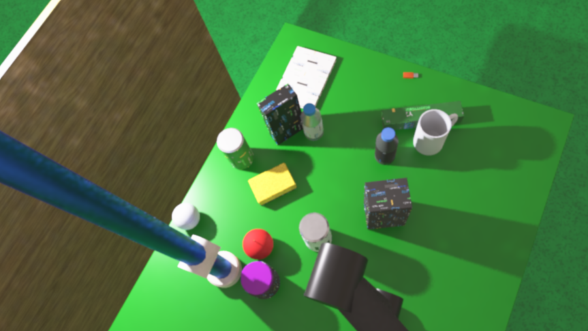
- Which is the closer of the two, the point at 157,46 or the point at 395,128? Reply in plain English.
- The point at 395,128 sits closer.
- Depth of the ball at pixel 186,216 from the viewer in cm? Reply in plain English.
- Estimated at 108.3cm.
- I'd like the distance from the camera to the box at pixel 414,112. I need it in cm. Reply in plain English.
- Roughly 113.2cm from the viewpoint.
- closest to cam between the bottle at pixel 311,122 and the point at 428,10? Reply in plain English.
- The bottle at pixel 311,122, I think.
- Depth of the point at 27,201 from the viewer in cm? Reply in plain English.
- I'd say 116.7cm.
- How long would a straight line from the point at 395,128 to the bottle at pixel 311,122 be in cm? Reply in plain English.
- Looks like 23.0cm.
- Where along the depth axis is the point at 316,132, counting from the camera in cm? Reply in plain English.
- It's roughly 114.0cm from the lens.
